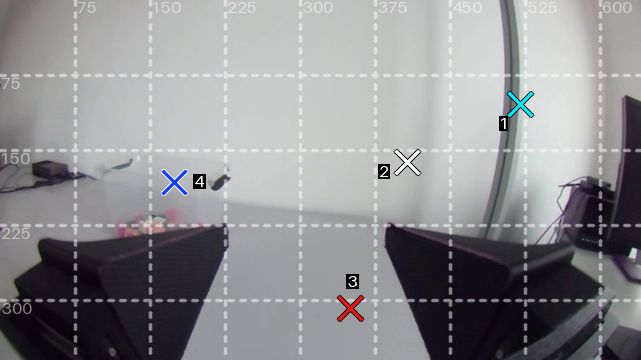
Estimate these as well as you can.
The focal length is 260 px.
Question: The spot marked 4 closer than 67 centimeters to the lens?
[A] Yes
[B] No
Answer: A

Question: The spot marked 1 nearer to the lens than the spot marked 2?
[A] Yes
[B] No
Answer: A

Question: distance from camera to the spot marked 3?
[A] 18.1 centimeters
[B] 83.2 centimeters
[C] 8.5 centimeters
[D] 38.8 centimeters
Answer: D

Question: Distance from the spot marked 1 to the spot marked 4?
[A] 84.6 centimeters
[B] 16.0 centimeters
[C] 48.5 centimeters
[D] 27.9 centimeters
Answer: A

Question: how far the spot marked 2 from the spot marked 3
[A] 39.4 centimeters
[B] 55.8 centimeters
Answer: B

